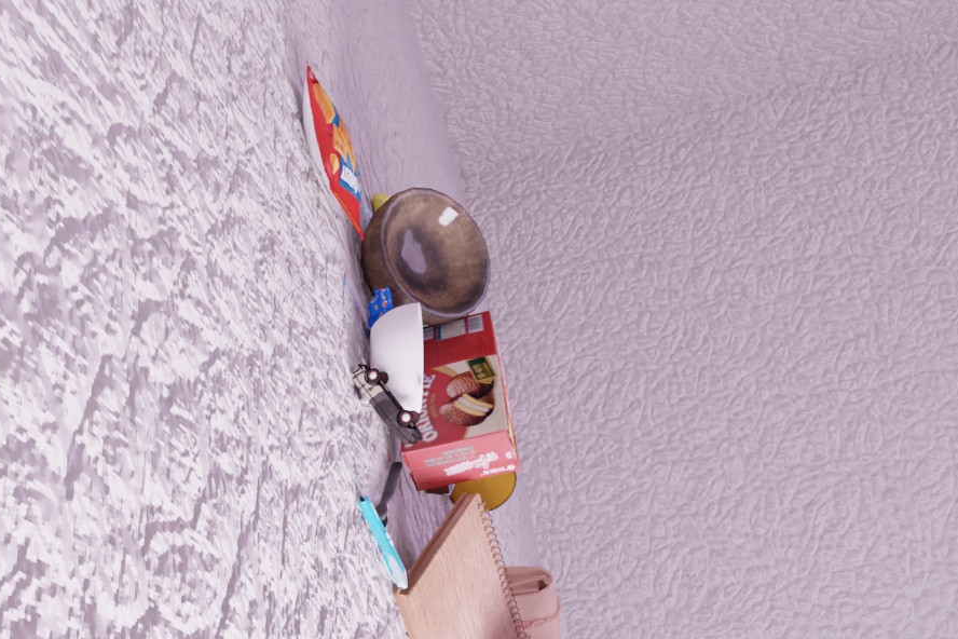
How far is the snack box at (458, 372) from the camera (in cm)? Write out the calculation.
Edge pixels: (459, 318), (459, 482)
Real size: about 18.3 cm
Apparent size = 482 - 318 = 164 px
Focal length: about 990 px
Distance = focal length * real size / apparent size = 990 * 18.3 / 164 = 110.5 cm
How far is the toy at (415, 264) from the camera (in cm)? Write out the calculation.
Edge pixels: (428, 188), (428, 324)
Real size: about 18.6 cm
Apparent size = 324 - 188 = 136 px
Distance = focal length * real size / apparent size = 990 * 18.6 / 136 = 135.4 cm
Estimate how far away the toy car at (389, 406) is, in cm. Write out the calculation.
Edge pixels: (357, 365), (418, 441)
Real size: about 9.4 cm
Apparent size = sqrt((418 - 357)^2 + (441 - 365)^2) = 97 px
Distance = focal length * real size / apparent size = 990 * 9.4 / 97 = 95.9 cm
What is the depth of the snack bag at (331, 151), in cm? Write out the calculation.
Edge pixels: (307, 66), (358, 236)
Real size: about 18.3 cm
Apparent size = sqrt((358 - 307)^2 + (236 - 66)^2) = 177 px
Distance = focal length * real size / apparent size = 990 * 18.3 / 177 = 102.4 cm
